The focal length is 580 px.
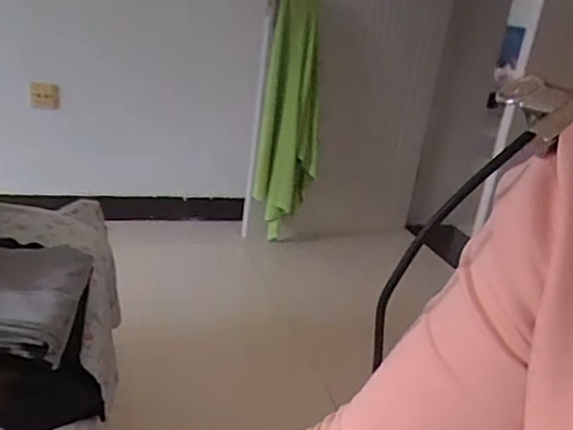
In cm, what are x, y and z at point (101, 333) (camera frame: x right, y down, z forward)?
(-28.7, 18.5, 90.8)

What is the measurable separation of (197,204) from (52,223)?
3.973 ft

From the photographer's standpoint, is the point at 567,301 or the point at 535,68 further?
the point at 535,68

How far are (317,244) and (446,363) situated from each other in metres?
2.15

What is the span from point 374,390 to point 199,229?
2.13 metres

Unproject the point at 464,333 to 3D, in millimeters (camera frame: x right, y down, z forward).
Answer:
(84, 56, 275)

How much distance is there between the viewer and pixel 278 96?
69.21 inches

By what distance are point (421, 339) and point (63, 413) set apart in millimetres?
566

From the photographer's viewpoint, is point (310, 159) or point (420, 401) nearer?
point (420, 401)

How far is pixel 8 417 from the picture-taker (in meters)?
0.68

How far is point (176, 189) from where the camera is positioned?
2392mm

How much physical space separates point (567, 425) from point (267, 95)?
1.52 metres

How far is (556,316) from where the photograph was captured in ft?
0.76

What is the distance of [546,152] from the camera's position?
0.24 m

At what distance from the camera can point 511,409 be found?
0.27 m

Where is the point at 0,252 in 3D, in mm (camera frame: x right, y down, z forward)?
(-416, 55, 852)

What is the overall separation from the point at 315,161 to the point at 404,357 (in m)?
1.81

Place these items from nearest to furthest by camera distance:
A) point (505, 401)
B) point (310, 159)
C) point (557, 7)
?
point (505, 401) < point (557, 7) < point (310, 159)

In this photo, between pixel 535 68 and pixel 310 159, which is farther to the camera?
pixel 310 159

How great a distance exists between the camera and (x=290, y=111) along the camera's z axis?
6.124 ft

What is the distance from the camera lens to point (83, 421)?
0.70 metres

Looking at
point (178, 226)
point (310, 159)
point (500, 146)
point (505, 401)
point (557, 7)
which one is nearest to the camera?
point (505, 401)

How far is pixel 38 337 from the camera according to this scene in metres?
0.69
